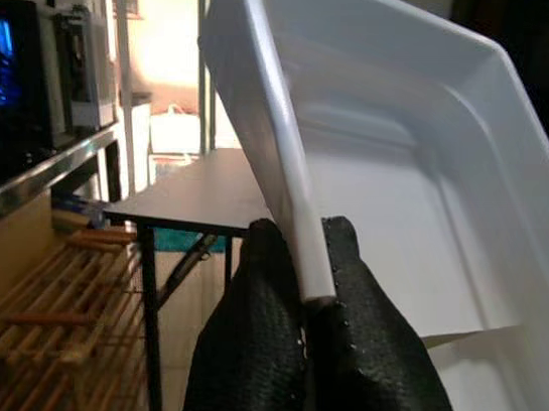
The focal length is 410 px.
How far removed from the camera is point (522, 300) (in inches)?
6.43

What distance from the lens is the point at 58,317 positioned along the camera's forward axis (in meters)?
0.808

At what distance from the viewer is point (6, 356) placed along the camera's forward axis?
29.79 inches

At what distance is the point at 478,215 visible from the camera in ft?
0.586

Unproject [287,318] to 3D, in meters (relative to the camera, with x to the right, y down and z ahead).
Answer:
(0.002, 0.017, 0.063)

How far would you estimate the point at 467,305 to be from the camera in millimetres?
161

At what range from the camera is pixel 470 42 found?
0.567ft

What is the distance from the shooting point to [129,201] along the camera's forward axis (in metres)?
0.806

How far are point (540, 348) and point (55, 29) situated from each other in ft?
4.287

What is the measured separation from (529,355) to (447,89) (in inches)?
4.50

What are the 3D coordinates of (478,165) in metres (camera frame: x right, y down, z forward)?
(0.090, -0.018, 0.183)

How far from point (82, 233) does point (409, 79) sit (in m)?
1.039

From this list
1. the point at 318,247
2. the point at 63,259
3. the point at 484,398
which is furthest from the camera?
the point at 63,259

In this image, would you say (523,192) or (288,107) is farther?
(523,192)

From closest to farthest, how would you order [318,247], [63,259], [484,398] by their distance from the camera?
[318,247] → [484,398] → [63,259]

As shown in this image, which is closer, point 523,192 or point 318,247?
point 318,247

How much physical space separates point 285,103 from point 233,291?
40mm

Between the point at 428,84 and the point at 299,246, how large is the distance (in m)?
0.140

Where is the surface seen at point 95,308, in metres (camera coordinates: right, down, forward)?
(-0.372, 0.214, 0.837)

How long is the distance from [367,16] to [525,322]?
0.432ft

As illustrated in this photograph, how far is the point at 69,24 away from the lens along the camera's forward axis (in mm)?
1224

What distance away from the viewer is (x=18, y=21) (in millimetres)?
941

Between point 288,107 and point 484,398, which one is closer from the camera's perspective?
point 288,107
